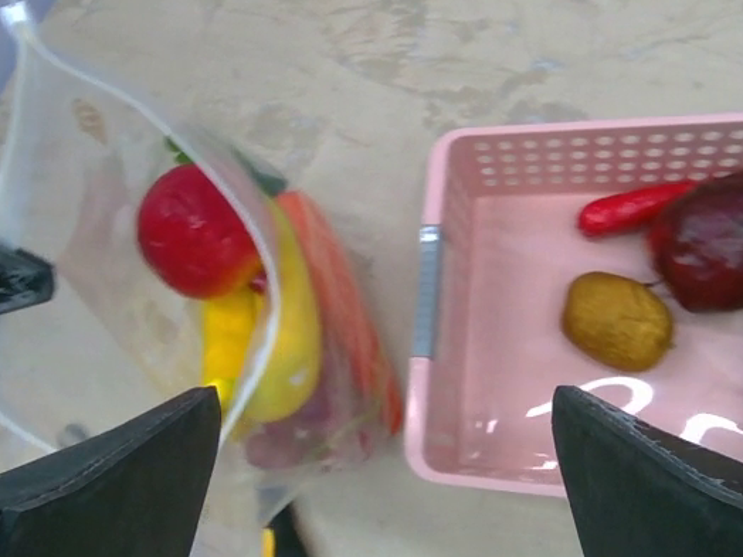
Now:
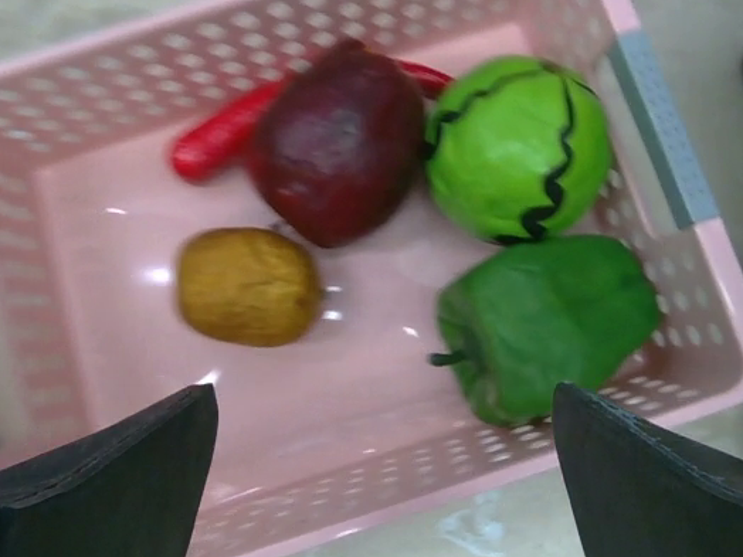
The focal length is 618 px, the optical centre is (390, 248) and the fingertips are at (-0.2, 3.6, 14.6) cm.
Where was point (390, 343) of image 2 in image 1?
[719, 399]
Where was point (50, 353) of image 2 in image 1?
[459, 319]
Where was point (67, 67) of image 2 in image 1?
[553, 137]
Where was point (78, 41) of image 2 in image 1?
[568, 125]
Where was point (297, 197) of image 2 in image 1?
[687, 267]
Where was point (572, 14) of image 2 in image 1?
out of view
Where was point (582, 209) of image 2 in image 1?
out of view
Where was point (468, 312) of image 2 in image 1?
out of view
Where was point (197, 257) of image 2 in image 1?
[592, 286]
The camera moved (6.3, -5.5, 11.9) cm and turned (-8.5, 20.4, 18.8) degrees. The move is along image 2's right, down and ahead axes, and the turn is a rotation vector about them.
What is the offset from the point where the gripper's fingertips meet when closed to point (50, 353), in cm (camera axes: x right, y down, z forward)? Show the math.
In image 1: (459, 319)
Lens distortion: small
With the camera's turn undone = (459, 319) rotated by (8.5, -20.4, -18.8) degrees = (244, 238)
Parallax in x = 244 − 50 = 194 px
Pixels from centre = 244 − 390 = -146 px
Depth = (focal length × move right − pixels from centre × move ahead) ÷ parallax = (618 × 6.3 − (-146) × 11.9) ÷ 194 = (3893.4 − (-1737.4)) ÷ 194 = 5630.8 ÷ 194 = 29.0 cm
Right of the camera ≈ -16.2 cm
Down from the camera ≈ 5.0 cm
From the fingertips = (right, down, depth) − fingertips = (-16.2, 5.0, 29.0) − (-0.2, 3.6, 14.6) = (-16.0, 1.4, 14.4) cm
Between the fingers? no
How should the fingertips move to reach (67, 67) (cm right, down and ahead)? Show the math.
In image 1: (553, 137)
Lens distortion: small
With the camera's turn undone = (553, 137) rotated by (8.5, -20.4, -18.8) degrees = (274, 31)
Parallax in x = 274 − 67 = 207 px
Pixels from centre = 274 − 390 = -116 px
Depth = (focal length × move right − pixels from centre × move ahead) ÷ parallax = (618 × 6.3 − (-116) × 11.9) ÷ 207 = (3893.4 − (-1380.4)) ÷ 207 = 5273.8 ÷ 207 = 25.5 cm
Right of the camera ≈ -13.5 cm
Down from the camera ≈ -7.6 cm
From the fingertips = (right, down, depth) − fingertips = (-13.5, -7.6, 25.5) − (-0.2, 3.6, 14.6) = (-13.3, -11.2, 10.9) cm
Between the fingers? no
